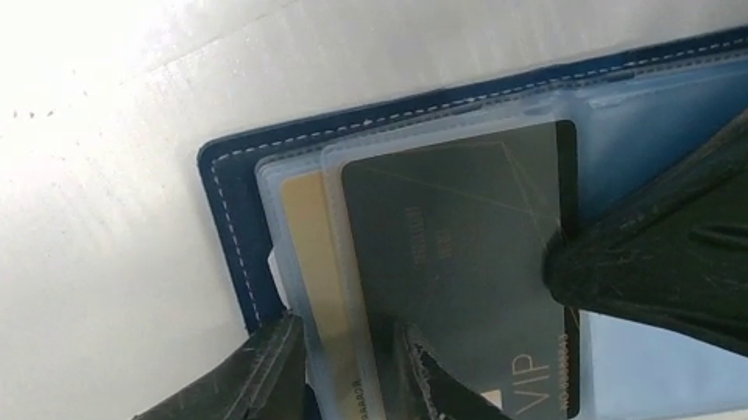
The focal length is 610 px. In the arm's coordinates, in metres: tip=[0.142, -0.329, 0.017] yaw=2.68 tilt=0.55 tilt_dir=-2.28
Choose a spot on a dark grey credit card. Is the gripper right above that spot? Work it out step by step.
Dark grey credit card: at (457, 221)
Going straight down, the gripper lands at: (348, 323)
Error right in the picture ~ 0.026 m
Error up in the picture ~ 0.026 m
Picture right, in the arm's axes = (cos(yaw), sin(yaw)) = (cos(2.68), sin(2.68)) = (-0.895, 0.445)
Picture up, in the arm's axes = (-sin(yaw), cos(yaw)) = (-0.445, -0.895)
Move = error right * picture right + error up * picture up = 0.026 * (-0.895, 0.445) + 0.026 * (-0.445, -0.895) = (-0.035, -0.012) m
Goal = tip + move = (0.142, -0.329) + (-0.035, -0.012) = (0.107, -0.341) m
Distance to move = sqrt((-0.035)**2 + (-0.012)**2) = 0.037 m
Lined up (within 0.02 m)? 0.037 >= 0.02, so no
